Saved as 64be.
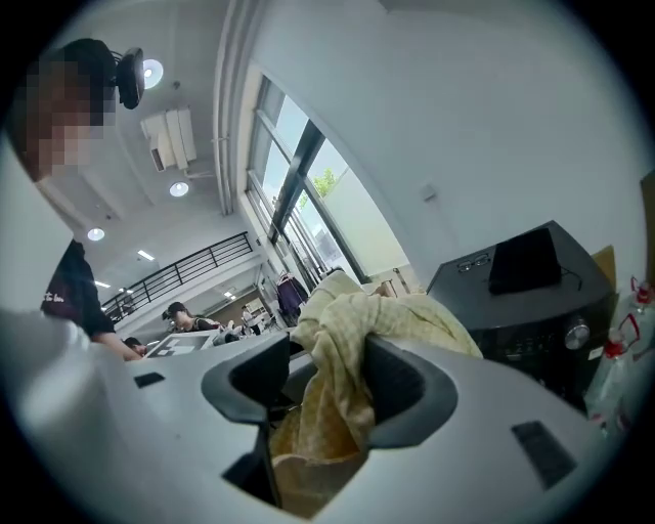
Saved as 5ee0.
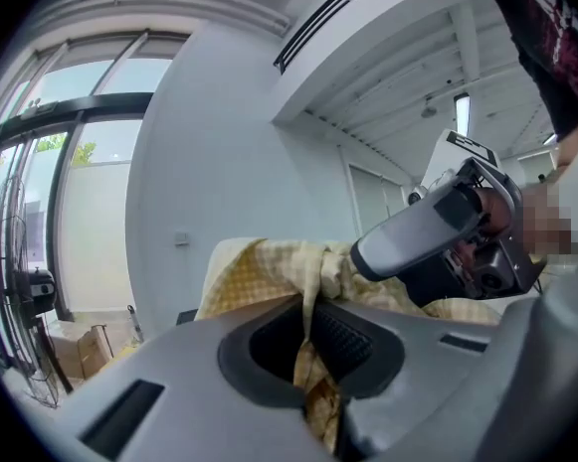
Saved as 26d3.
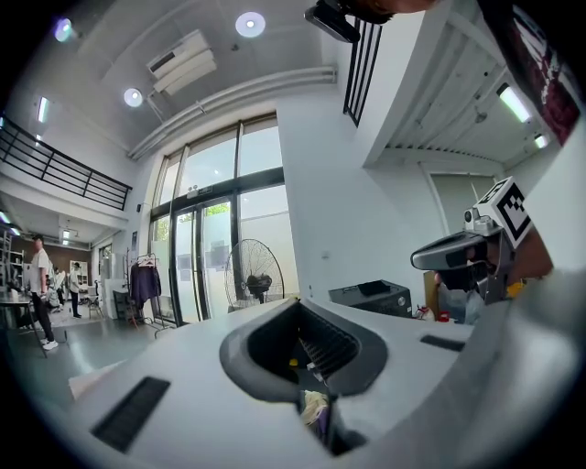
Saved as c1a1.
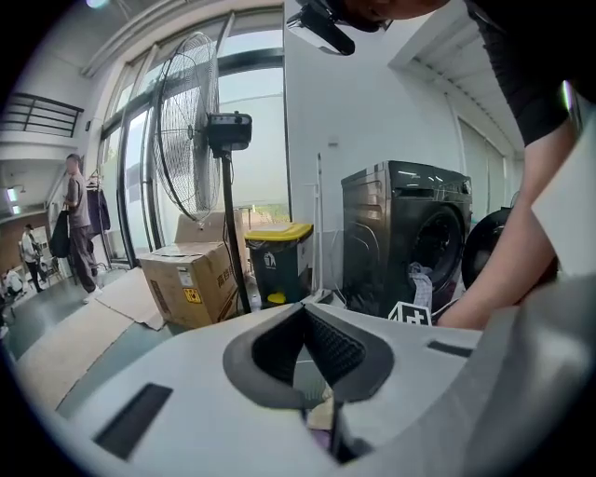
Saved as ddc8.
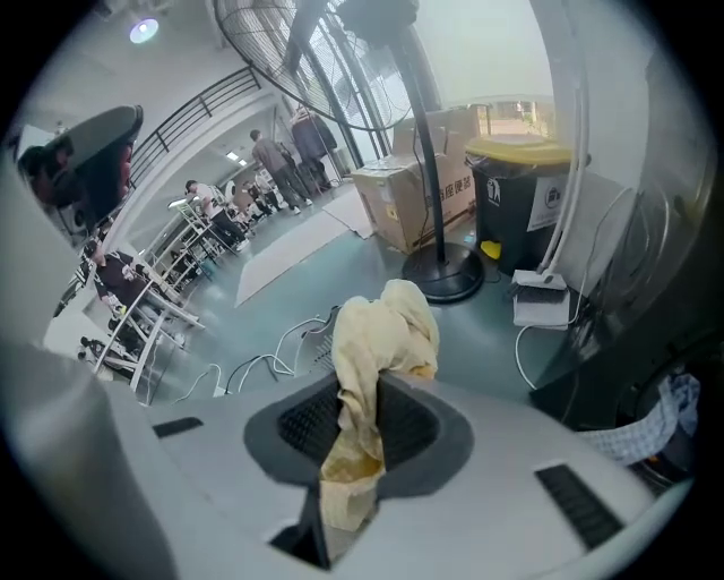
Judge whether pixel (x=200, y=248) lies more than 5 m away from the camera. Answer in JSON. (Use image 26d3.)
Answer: {"value": false}
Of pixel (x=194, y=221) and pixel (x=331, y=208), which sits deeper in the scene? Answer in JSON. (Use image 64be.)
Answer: {"value": "pixel (x=194, y=221)"}
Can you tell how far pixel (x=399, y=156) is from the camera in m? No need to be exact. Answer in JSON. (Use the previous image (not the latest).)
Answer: {"value_m": 1.1}
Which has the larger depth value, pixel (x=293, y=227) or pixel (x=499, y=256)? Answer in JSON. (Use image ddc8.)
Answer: {"value": "pixel (x=293, y=227)"}
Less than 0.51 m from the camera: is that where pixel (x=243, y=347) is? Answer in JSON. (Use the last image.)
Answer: {"value": false}
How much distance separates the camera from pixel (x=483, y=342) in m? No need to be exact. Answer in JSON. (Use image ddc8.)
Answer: {"value_m": 0.5}
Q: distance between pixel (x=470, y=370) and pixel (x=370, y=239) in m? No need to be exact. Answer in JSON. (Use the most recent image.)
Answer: {"value_m": 1.1}
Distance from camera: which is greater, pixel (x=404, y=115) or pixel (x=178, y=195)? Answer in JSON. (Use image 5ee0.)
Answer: {"value": "pixel (x=404, y=115)"}
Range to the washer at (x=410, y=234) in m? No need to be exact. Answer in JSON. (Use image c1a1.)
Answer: {"value_m": 0.4}
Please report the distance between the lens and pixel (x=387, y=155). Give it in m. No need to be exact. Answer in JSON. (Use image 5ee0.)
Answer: {"value_m": 2.7}
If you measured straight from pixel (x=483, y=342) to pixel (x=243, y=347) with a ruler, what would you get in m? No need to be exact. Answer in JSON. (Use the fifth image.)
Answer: {"value_m": 1.4}
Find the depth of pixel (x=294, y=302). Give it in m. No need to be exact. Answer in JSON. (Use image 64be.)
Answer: {"value_m": 3.4}
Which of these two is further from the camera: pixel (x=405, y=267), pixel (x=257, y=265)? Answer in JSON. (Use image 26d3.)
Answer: {"value": "pixel (x=257, y=265)"}
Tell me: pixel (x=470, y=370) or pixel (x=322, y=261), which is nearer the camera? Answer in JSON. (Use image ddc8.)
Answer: {"value": "pixel (x=470, y=370)"}
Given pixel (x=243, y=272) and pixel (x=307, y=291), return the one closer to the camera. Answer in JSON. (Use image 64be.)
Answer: {"value": "pixel (x=307, y=291)"}
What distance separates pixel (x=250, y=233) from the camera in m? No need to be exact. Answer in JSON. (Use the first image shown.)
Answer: {"value_m": 4.6}
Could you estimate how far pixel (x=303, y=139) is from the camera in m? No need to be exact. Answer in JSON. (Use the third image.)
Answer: {"value_m": 2.0}
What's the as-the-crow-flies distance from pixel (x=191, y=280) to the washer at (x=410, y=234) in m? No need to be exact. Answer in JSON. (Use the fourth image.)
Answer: {"value_m": 1.0}
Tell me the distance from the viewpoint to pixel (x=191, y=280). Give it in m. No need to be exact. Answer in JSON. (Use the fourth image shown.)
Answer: {"value_m": 0.6}
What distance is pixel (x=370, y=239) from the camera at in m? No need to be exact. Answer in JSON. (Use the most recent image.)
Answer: {"value_m": 1.3}
